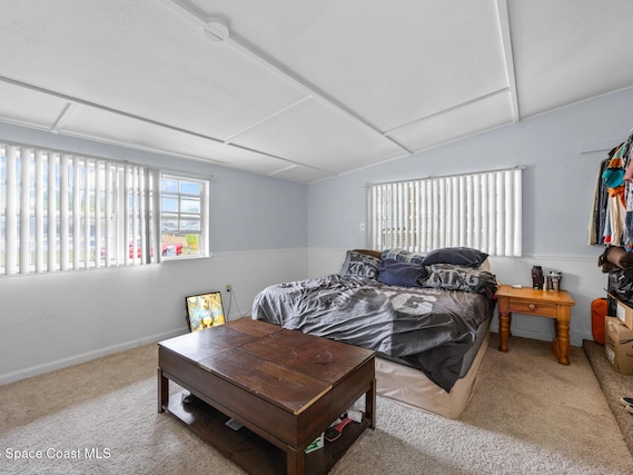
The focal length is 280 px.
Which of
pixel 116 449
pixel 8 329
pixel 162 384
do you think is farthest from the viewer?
pixel 8 329

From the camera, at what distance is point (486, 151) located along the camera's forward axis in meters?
3.47

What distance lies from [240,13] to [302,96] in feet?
2.85

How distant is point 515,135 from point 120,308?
4.80 m

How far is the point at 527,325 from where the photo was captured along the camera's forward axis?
127 inches

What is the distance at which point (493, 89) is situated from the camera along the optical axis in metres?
2.51

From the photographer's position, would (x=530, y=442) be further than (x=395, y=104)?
No

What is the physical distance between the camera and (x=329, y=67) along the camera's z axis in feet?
6.48

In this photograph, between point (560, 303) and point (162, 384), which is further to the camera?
point (560, 303)

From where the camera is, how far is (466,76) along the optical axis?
2262 mm

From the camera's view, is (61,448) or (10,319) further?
(10,319)

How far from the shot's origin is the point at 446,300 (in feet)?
8.03

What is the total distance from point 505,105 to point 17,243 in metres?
4.66

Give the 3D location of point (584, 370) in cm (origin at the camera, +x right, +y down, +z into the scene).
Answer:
(231, 115, 244)

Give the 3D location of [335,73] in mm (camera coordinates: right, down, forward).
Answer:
(138, -1190, 2057)

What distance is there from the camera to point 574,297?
9.88 feet

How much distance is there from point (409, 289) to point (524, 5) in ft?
7.59

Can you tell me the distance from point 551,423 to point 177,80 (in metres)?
3.35

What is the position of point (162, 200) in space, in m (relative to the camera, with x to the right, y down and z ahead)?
(-1.83, -0.44, 3.36)

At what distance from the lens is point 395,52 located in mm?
1906

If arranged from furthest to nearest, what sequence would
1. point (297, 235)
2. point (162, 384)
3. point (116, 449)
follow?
point (297, 235), point (162, 384), point (116, 449)

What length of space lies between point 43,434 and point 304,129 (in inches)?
120

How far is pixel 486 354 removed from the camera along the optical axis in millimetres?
2842
